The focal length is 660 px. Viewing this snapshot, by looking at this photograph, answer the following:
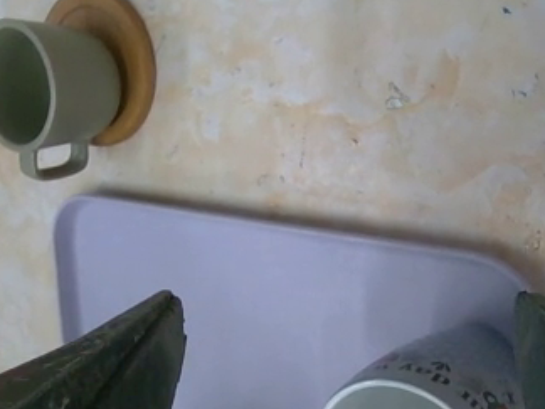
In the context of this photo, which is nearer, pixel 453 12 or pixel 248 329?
pixel 453 12

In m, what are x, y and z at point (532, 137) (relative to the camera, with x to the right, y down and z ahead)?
(0.107, -0.028, 0.261)

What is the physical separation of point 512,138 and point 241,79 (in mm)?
143

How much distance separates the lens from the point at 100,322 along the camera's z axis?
1.439 feet

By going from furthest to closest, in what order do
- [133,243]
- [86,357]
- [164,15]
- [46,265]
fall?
[46,265] → [133,243] → [164,15] → [86,357]

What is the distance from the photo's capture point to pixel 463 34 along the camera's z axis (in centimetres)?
27.2

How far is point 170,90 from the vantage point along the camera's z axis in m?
0.372

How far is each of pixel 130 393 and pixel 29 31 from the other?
0.269 m

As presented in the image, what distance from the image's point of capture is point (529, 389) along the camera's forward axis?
129 millimetres

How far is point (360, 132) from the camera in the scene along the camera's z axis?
308 mm

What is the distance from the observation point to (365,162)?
309 millimetres

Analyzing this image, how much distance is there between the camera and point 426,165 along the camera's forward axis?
0.292 m

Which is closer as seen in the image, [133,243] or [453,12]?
[453,12]

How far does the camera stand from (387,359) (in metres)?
0.236

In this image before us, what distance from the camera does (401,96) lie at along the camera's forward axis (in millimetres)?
293

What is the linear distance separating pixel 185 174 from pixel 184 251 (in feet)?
0.145

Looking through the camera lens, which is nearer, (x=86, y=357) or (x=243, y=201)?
(x=86, y=357)

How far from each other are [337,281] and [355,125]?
0.257 feet

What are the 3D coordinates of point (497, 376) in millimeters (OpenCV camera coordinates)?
(82, 63, 232)

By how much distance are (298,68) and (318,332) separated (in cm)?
13.3

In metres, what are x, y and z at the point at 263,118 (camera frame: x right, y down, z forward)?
(-0.004, -0.044, 0.340)

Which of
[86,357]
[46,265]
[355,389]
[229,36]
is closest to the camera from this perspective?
[86,357]

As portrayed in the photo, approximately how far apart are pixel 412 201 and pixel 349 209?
0.112ft
